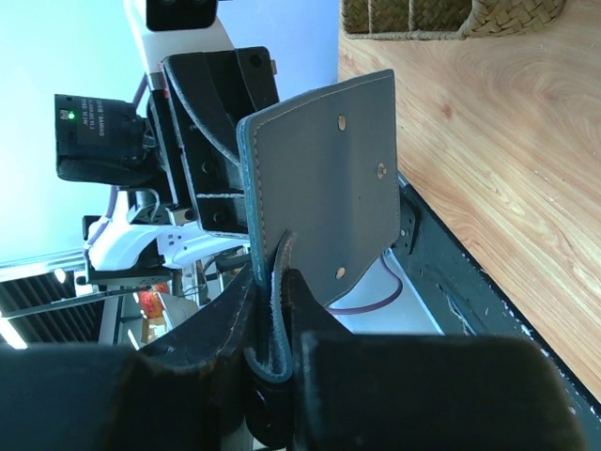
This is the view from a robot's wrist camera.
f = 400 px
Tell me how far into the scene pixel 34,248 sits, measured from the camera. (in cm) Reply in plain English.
It's roughly 84.9 centimetres from the lens.
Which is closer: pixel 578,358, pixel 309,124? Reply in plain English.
Pixel 309,124, by the look of it.
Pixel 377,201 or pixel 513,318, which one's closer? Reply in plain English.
Pixel 377,201 is the nearer one.
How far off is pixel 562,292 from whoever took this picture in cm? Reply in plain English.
It's 29.8 centimetres away.
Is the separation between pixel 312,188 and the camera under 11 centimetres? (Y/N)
N.
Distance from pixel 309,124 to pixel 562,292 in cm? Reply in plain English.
Best guess: 25.9 centimetres.
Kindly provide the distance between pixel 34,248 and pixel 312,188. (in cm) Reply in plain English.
It's about 91.2 centimetres.
